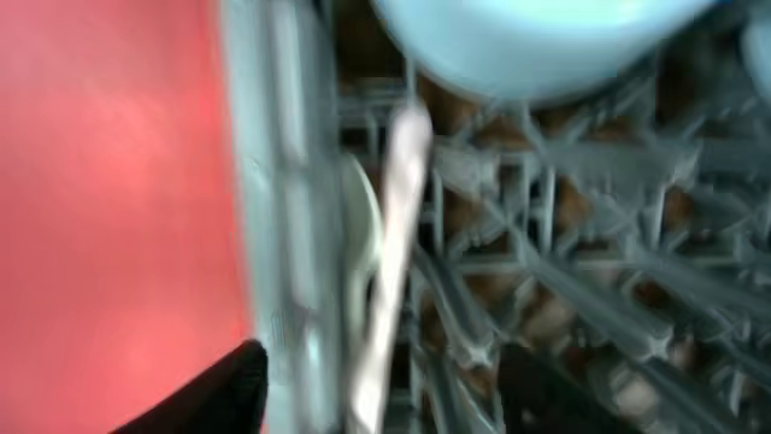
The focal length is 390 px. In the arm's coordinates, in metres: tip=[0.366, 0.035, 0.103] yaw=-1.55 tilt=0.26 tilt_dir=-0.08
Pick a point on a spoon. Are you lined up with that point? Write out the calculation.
Spoon: pixel (359, 223)
Spot straight below the gripper: (378, 269)
Offset right in the image ≈ -0.008 m
Offset up in the image ≈ 0.019 m
Image right, in the arm's axes = (cos(yaw), sin(yaw)) = (cos(-1.55), sin(-1.55)) = (0.021, -1.000)
Image up, in the arm's axes = (-sin(yaw), cos(yaw)) = (1.000, 0.021)
Move = offset right × image right + offset up × image up = -0.008 × (0.021, -1.000) + 0.019 × (1.000, 0.021) = (0.019, 0.008) m
New position = tip + move = (0.366, 0.035) + (0.019, 0.008) = (0.385, 0.043) m
Length of the move = √(0.019² + 0.008²) = 0.021 m
Lined up (within 0.02 m)? 0.021 ≥ 0.02, so no
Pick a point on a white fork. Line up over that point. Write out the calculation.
White fork: pixel (395, 192)
Spot straight below the gripper: (378, 269)
Offset right in the image ≈ 0.008 m
Offset up in the image ≈ 0.033 m
Image right, in the arm's axes = (cos(yaw), sin(yaw)) = (cos(-1.55), sin(-1.55)) = (0.021, -1.000)
Image up, in the arm's axes = (-sin(yaw), cos(yaw)) = (1.000, 0.021)
Move = offset right × image right + offset up × image up = 0.008 × (0.021, -1.000) + 0.033 × (1.000, 0.021) = (0.033, -0.007) m
New position = tip + move = (0.366, 0.035) + (0.033, -0.007) = (0.399, 0.028) m
Length of the move = √(0.033² + (-0.007)²) = 0.034 m
Already lined up (within 0.02 m)? 0.034 ≥ 0.02, so no
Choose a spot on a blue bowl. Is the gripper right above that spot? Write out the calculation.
Blue bowl: pixel (529, 35)
Spot straight below the gripper: (378, 269)
Offset right in the image ≈ 0.040 m
Offset up in the image ≈ 0.080 m
Image right, in the arm's axes = (cos(yaw), sin(yaw)) = (cos(-1.55), sin(-1.55)) = (0.021, -1.000)
Image up, in the arm's axes = (-sin(yaw), cos(yaw)) = (1.000, 0.021)
Move = offset right × image right + offset up × image up = 0.040 × (0.021, -1.000) + 0.080 × (1.000, 0.021) = (0.081, -0.038) m
New position = tip + move = (0.366, 0.035) + (0.081, -0.038) = (0.447, -0.003) m
Length of the move = √(0.081² + (-0.038)²) = 0.089 m
Lined up (within 0.02 m)? 0.089 ≥ 0.02, so no
